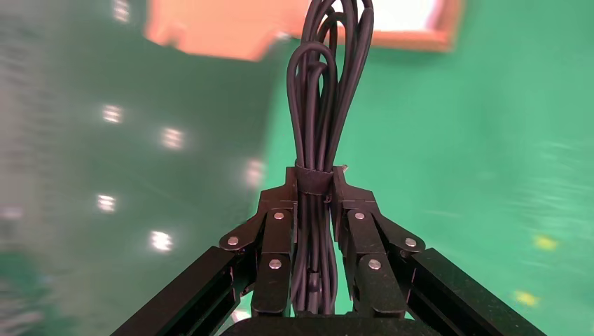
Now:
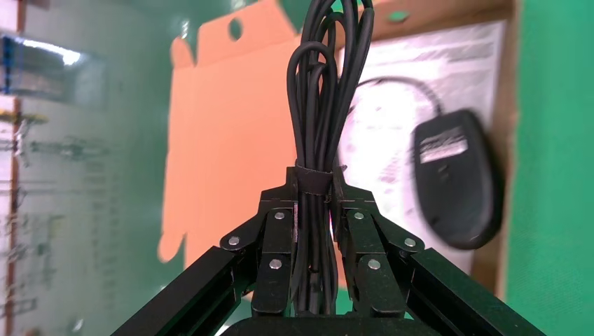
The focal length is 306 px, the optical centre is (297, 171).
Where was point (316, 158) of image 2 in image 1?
moved
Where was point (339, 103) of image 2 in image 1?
moved
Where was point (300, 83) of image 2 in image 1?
moved
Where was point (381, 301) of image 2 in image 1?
on the gripper
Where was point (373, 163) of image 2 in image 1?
out of view
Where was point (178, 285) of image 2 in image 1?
on the gripper
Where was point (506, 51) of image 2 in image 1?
out of view
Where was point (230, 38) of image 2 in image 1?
out of view
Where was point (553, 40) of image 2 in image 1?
out of view
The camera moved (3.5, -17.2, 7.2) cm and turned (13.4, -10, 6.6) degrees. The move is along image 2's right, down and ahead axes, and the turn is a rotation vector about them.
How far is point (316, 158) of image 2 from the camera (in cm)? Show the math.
In image 1: it moved, so can't triangulate
Estimated depth ≈ 15.3 cm
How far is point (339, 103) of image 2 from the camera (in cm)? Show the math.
In image 1: it moved, so can't triangulate
Estimated depth ≈ 14.5 cm
